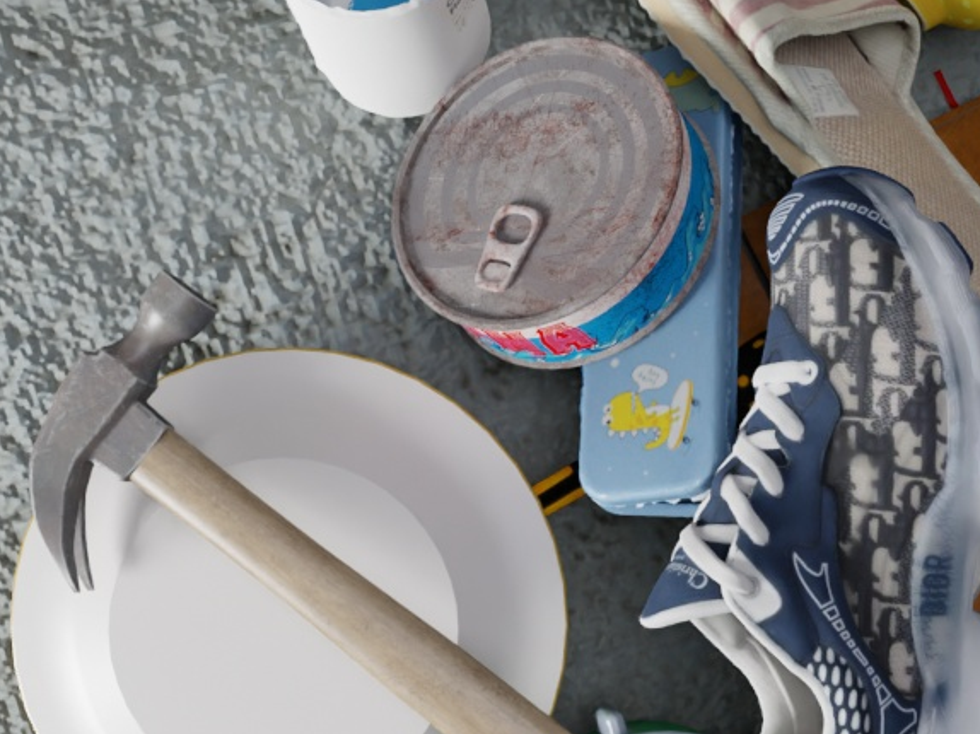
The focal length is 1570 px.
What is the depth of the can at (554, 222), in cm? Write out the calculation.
Edge pixels: (552, 37), (552, 368)
True span: about 13.5 cm
Span in the image = 368 - 37 = 331 px
Depth = focal length * true span / span in the image = 1570 * 13.5 / 331 = 64.0 cm
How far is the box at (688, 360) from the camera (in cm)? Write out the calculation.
Edge pixels: (673, 48), (649, 517)
True span: about 19.5 cm
Span in the image = sqrt((673 - 649)^2 + (517 - 48)^2) = 470 px
Depth = focal length * true span / span in the image = 1570 * 19.5 / 470 = 65.1 cm
